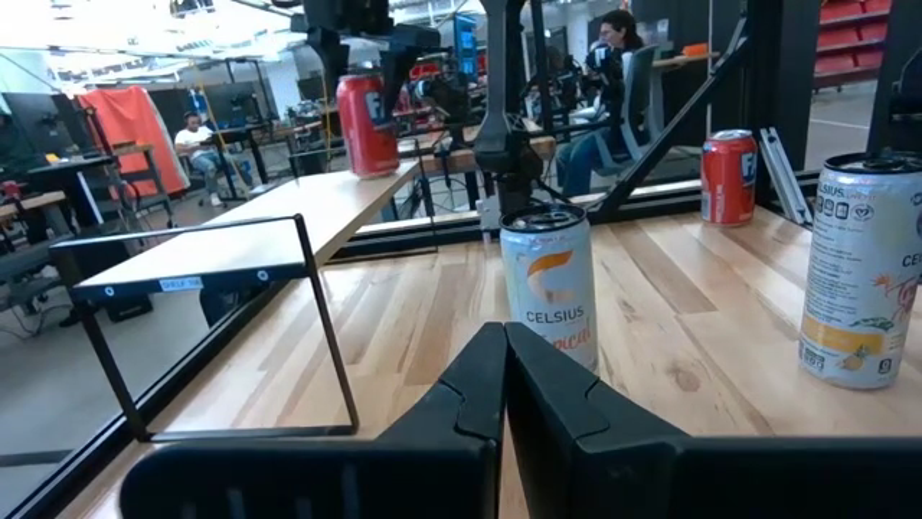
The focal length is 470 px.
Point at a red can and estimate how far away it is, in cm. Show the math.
Pixel: (369, 129)
Edge pixels: (343, 129), (392, 121)
Size in pixels = sqrt((392 - 343)^2 + (129 - 121)^2) = 50 px
Real size: about 6.2 cm
Depth = focal length * real size / size in pixels = 470 * 6.2 / 50 = 58.3 cm
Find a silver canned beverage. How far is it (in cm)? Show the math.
Pixel: (545, 242)
Edge pixels: (507, 293), (592, 286)
Size in pixels = sqrt((592 - 507)^2 + (293 - 286)^2) = 85 px
Real size: about 5.5 cm
Depth = focal length * real size / size in pixels = 470 * 5.5 / 85 = 30.4 cm
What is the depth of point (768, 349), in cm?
38.4
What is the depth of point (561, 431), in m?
0.063
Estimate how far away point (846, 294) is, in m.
0.304
